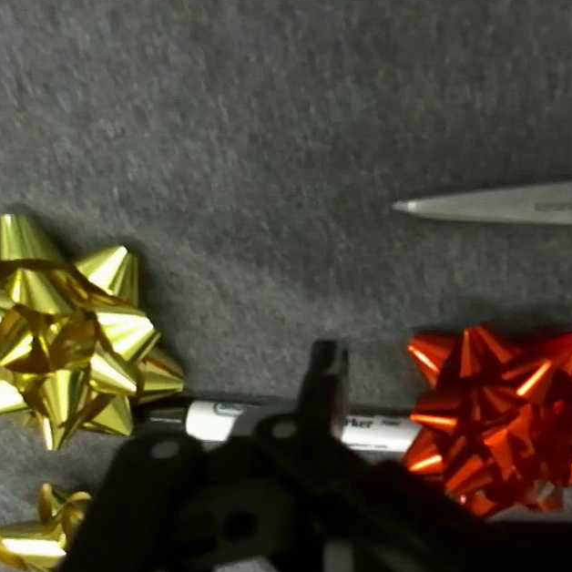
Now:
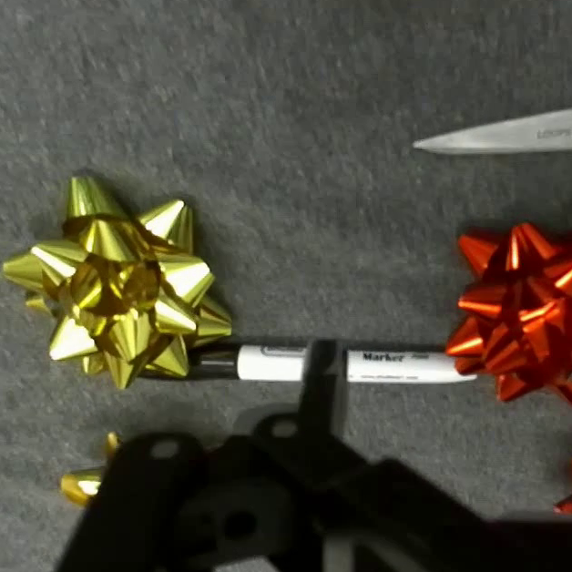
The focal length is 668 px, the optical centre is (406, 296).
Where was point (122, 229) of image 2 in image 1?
[54, 277]
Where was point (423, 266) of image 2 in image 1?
[400, 333]
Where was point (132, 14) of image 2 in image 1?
[74, 37]
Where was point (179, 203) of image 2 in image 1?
[122, 250]
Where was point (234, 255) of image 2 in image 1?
[187, 306]
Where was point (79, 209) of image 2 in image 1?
[8, 251]
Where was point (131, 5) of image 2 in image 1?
[73, 27]
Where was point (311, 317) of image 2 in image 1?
[273, 377]
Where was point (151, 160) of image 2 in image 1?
[94, 201]
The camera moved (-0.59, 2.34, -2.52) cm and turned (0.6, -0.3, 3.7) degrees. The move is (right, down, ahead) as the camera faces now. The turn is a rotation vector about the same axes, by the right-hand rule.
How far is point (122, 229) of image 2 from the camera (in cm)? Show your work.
Match in image 1: (54, 277)
Lens distortion: small
Corrected for the turn = (54, 277) rotated by (-0.6, 0.3, -3.7) degrees = (58, 307)
Parallax in y = 307 - 229 = 78 px
Pixels from centre = 307 - 296 = 11 px
Depth = (focal length * move down - pixels from centre * move ahead) / parallax = (668 * 2.34 - 11 * (-2.52)) / 78 = (1563.12 - (-27.72)) / 78 = 1590.84 / 78 = 20.4 cm
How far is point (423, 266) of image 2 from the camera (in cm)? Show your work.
Match in image 1: (400, 333)
Lens distortion: small
Corrected for the turn = (400, 333) rotated by (-0.6, 0.3, -3.7) degrees = (406, 340)
Parallax in y = 340 - 266 = 74 px
Pixels from centre = 340 - 296 = 44 px
Depth = (focal length * move down - pixels from centre * move ahead) / parallax = (668 * 2.34 - 44 * (-2.52)) / 74 = (1563.12 - (-110.88)) / 74 = 1674 / 74 = 22.6 cm
